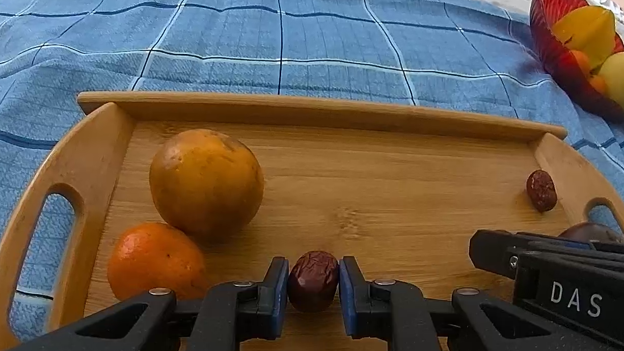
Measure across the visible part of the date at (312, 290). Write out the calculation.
Actual size: about 2.4 cm
Opposite edges: (310, 312), (316, 250)
Size in pixels = sqrt((316 - 310)^2 + (312 - 250)^2) = 62 px
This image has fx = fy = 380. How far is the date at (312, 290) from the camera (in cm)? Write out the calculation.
Distance from the camera = focal length * actual size / size in pixels = 380 * 2.4 / 62 = 14.7 cm
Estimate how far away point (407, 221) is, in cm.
20.6
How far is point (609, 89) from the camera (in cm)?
34.5
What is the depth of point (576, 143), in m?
0.293
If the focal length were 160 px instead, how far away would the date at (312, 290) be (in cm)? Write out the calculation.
Distance from the camera = focal length * actual size / size in pixels = 160 * 2.4 / 62 = 6.2 cm
